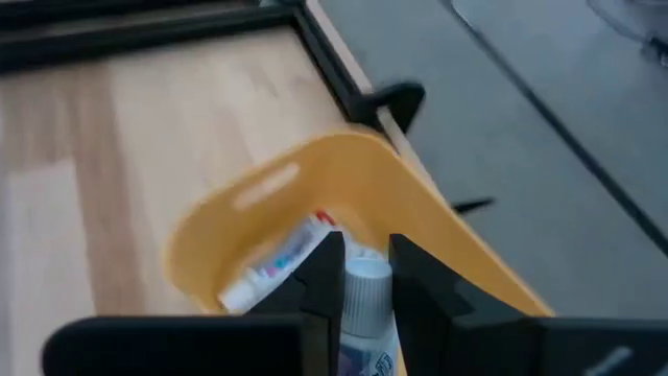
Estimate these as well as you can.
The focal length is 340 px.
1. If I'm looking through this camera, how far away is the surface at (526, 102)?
approximately 1687 mm
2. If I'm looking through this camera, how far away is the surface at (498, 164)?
approximately 1458 mm
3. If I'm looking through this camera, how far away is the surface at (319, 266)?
approximately 79 mm
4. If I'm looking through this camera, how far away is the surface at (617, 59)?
approximately 1983 mm
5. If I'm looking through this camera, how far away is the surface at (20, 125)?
approximately 280 mm
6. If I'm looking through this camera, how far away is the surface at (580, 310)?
approximately 1167 mm
